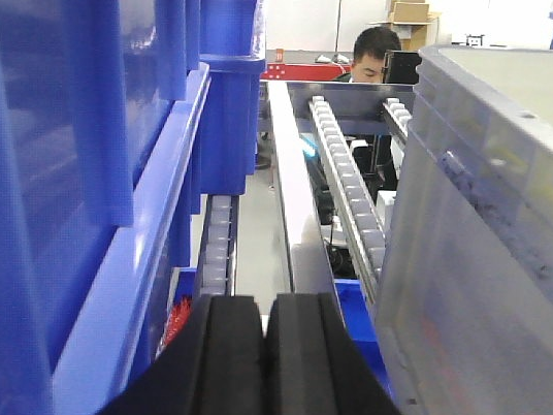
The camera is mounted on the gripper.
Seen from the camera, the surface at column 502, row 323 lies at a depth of 245 millimetres.
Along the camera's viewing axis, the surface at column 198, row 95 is 423 millimetres out.
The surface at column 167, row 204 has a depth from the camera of 253 millimetres.
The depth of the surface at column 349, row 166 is 793 millimetres.
